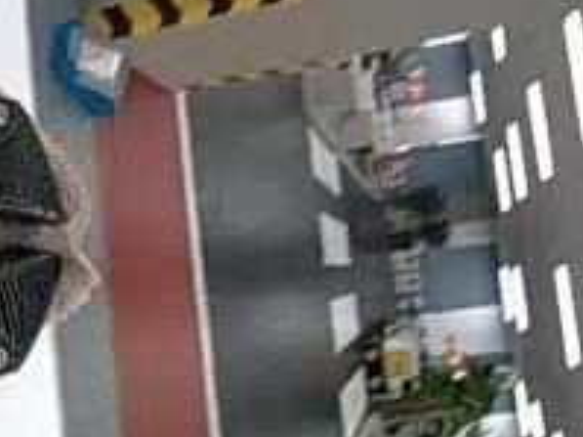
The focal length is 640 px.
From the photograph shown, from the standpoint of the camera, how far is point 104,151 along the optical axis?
8.454ft

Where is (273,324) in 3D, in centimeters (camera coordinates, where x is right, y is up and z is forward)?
(-12.4, -72.9, 437.8)

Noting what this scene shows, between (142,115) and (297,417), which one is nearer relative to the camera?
(142,115)

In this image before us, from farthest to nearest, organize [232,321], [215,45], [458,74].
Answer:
1. [458,74]
2. [232,321]
3. [215,45]

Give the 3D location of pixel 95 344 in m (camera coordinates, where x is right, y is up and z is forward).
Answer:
(-0.779, -0.500, 2.490)

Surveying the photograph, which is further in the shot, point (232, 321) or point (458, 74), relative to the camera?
point (458, 74)

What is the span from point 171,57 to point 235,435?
1.964m

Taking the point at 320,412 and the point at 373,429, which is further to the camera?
the point at 373,429

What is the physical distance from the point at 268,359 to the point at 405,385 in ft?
17.194

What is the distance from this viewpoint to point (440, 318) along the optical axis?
12.339 metres

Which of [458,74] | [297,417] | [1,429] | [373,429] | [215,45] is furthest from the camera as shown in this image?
[458,74]

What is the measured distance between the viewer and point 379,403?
835.0 centimetres

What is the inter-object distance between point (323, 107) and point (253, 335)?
3581 mm

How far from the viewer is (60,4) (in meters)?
2.160

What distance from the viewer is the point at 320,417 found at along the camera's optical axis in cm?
539.5

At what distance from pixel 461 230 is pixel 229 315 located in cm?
940.5

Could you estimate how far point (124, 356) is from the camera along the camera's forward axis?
8.685 feet

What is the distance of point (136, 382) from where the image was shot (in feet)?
8.833

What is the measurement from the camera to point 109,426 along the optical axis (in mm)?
2535

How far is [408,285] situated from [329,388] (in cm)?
683.4

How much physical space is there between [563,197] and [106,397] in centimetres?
640.0

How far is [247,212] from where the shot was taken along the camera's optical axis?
4155 millimetres

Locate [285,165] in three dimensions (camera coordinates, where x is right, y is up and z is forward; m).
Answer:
(-0.054, 0.453, 5.518)
